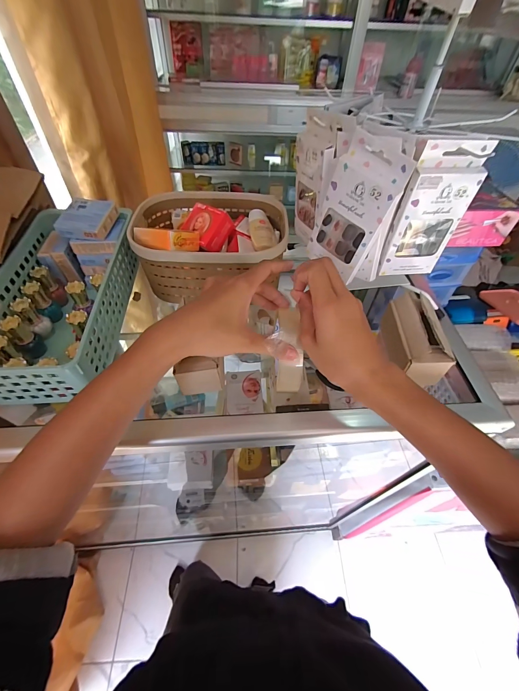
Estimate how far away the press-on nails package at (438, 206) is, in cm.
31.9
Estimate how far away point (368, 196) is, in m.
0.304
